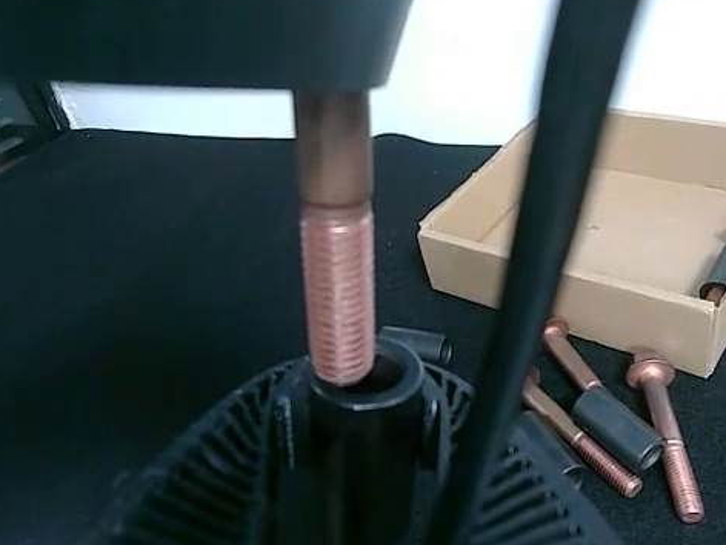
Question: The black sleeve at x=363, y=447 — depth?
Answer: Looks like 11.2cm.

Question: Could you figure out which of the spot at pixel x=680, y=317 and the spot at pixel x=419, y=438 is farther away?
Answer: The spot at pixel x=680, y=317 is deeper.

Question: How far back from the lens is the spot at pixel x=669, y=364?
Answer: Around 28.1cm.

